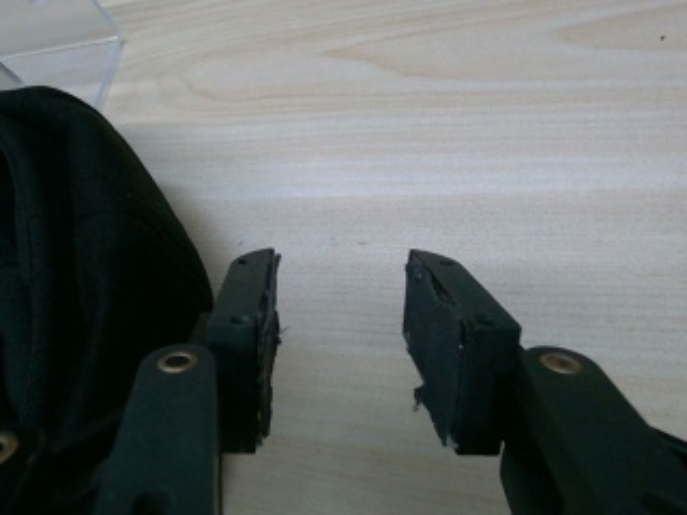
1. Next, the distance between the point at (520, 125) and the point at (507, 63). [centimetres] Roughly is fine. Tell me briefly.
Measured point to point, the point at (520, 125) and the point at (507, 63) are 3 cm apart.
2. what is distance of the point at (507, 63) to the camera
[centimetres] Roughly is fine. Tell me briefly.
The point at (507, 63) sits 18 cm from the camera.
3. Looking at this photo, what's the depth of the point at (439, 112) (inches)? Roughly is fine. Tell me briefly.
The depth of the point at (439, 112) is 7 in.
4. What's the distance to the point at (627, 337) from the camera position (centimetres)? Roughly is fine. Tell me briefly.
In camera coordinates, the point at (627, 337) has a depth of 13 cm.
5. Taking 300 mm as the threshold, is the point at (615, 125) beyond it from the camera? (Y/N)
N
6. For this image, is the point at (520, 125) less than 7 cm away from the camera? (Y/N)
N
